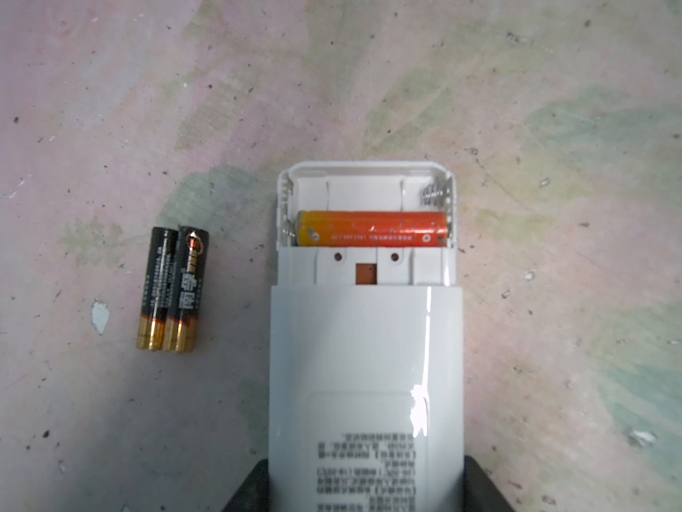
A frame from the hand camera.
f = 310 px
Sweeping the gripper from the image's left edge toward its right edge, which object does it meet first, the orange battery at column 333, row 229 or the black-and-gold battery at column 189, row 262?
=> the black-and-gold battery
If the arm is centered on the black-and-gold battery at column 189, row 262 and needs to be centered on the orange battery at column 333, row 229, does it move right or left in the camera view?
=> right
